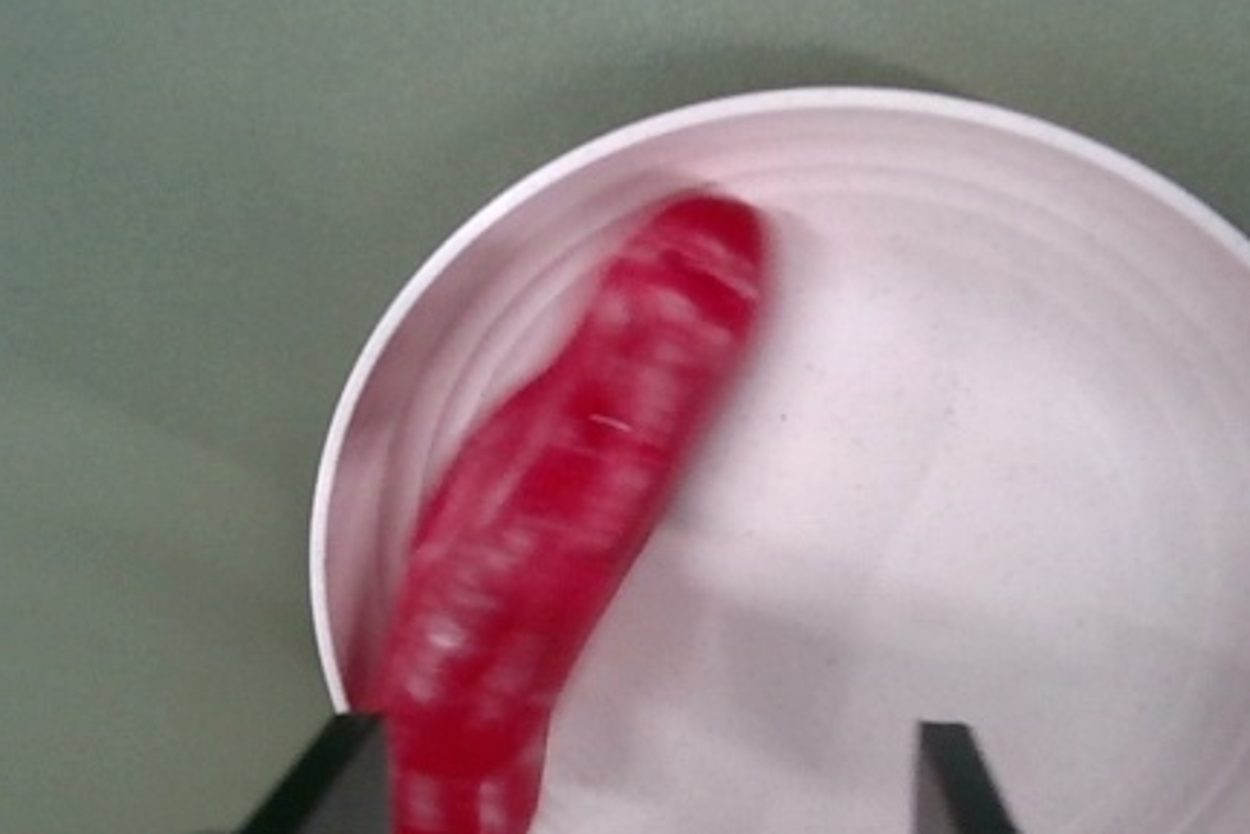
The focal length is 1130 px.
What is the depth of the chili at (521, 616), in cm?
21.2
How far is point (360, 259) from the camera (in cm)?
22.3
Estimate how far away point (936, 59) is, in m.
0.198
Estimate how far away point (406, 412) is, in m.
0.210
